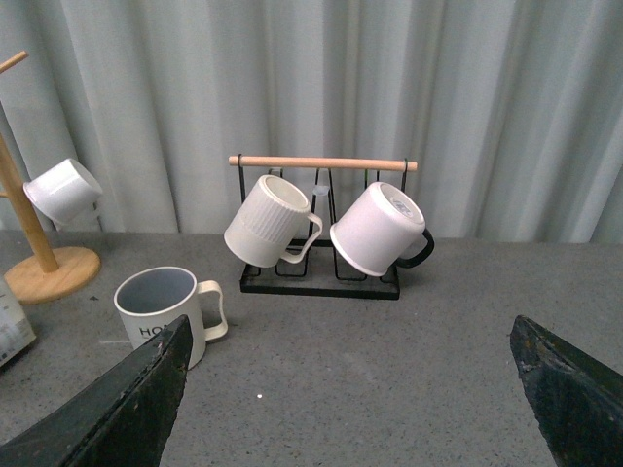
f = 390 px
the cup at column 157, row 296 left-right relation to gripper - Left.
